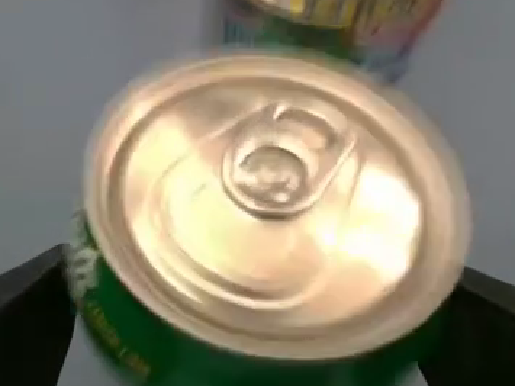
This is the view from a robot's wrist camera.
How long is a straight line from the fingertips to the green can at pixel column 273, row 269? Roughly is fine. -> 4 cm
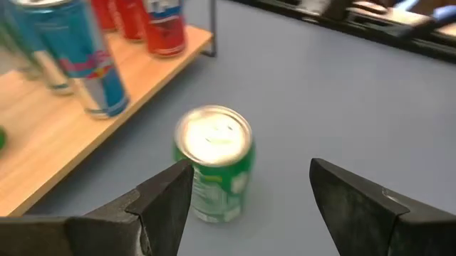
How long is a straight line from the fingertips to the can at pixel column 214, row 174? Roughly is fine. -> 6 cm
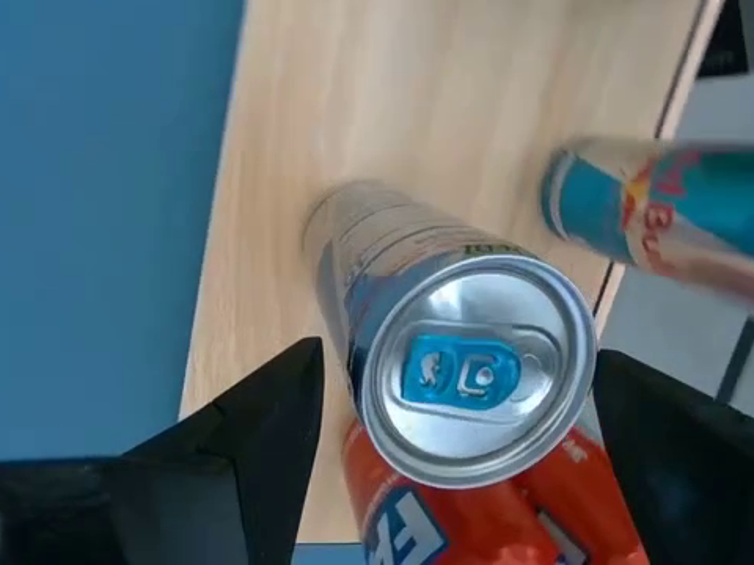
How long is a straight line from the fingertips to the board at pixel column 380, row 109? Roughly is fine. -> 14 cm
